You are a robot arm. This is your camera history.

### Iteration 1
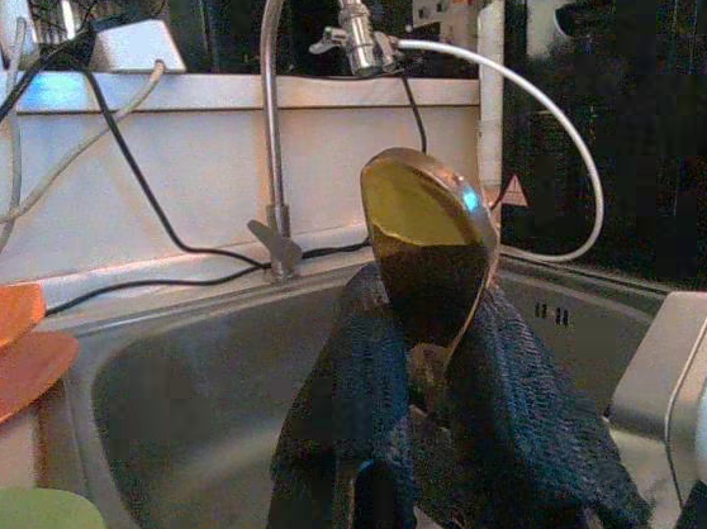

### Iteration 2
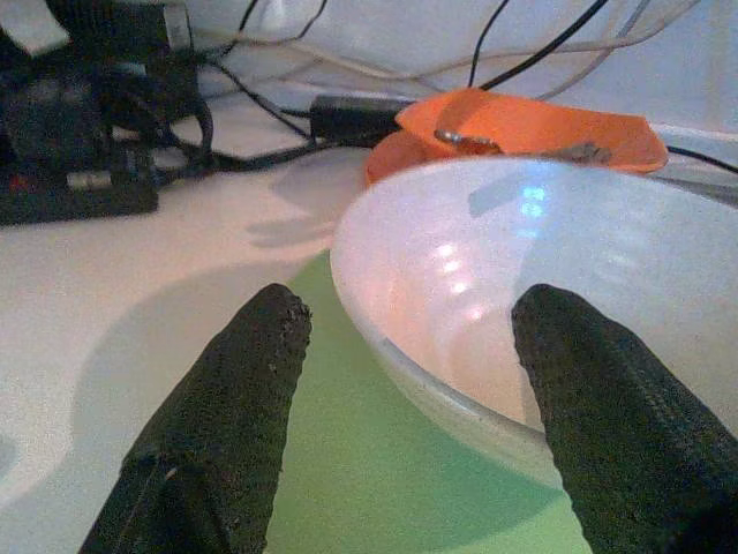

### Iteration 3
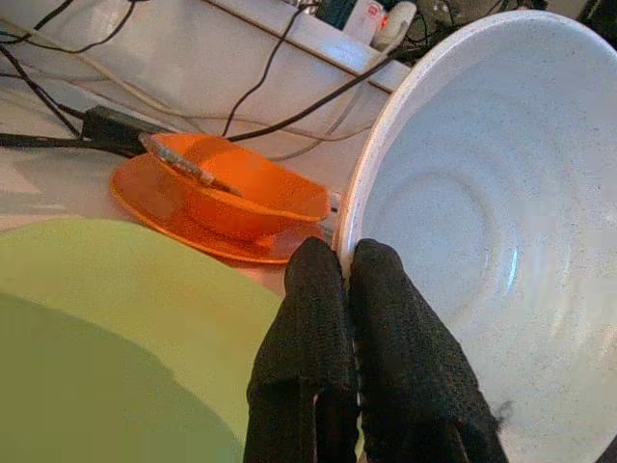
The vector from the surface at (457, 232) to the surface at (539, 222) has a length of 4.1 centimetres.
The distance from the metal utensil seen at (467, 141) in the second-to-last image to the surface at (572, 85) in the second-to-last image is 25.0 centimetres.
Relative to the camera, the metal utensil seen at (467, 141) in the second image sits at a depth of 28.3 centimetres.
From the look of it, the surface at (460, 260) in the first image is 7.2 centimetres from the camera.
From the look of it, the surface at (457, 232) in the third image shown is 16.2 centimetres from the camera.
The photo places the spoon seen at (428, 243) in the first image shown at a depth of 7.3 centimetres.
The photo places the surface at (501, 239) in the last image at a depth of 17.1 centimetres.
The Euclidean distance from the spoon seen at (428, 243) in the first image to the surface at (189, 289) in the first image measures 55.2 centimetres.
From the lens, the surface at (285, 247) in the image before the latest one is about 28.8 centimetres away.
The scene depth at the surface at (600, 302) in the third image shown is 17.0 centimetres.
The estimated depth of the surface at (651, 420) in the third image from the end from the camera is 9.9 centimetres.
